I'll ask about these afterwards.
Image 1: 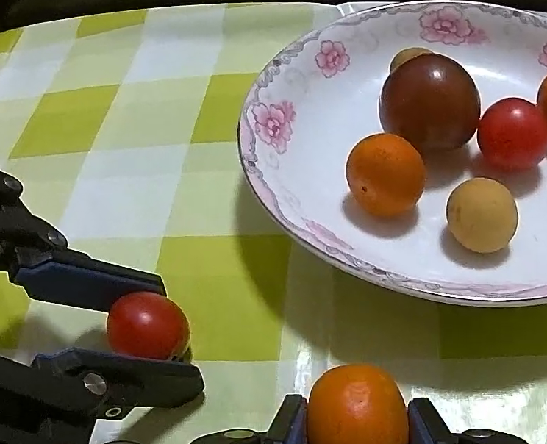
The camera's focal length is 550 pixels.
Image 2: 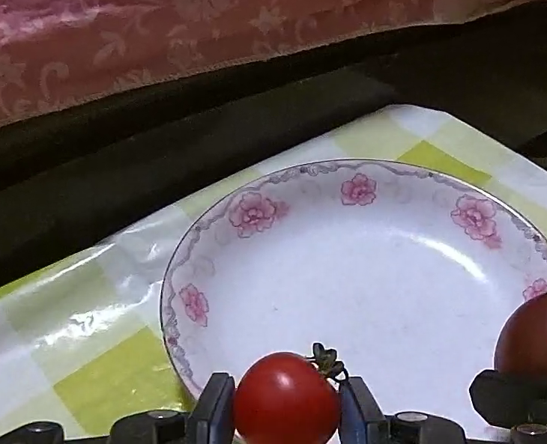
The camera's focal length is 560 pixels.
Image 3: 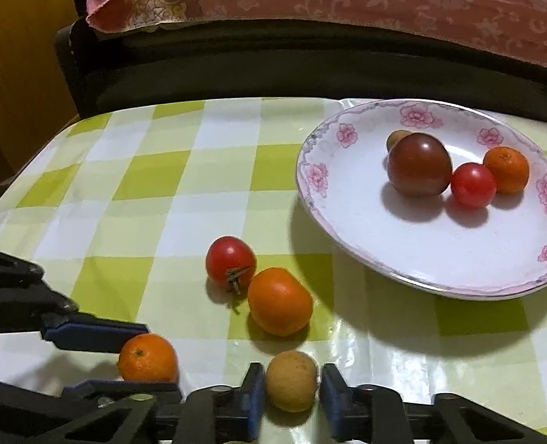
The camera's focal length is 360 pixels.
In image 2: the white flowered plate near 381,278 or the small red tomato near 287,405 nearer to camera the small red tomato
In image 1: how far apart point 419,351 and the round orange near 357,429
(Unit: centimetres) ~5.7cm
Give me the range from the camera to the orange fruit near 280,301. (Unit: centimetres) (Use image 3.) ~16.4cm
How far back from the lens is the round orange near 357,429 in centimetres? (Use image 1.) ~12.6cm
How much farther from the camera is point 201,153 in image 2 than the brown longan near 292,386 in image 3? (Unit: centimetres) 19.6cm
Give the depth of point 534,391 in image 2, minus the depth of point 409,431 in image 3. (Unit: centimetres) 7.3cm
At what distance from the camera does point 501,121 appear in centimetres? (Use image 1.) ~19.8cm
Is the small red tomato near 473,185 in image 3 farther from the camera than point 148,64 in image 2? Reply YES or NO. NO
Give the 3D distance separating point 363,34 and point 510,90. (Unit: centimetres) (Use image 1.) ~7.8cm
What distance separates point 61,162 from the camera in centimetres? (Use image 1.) ~27.1cm
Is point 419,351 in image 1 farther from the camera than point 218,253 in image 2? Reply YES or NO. NO
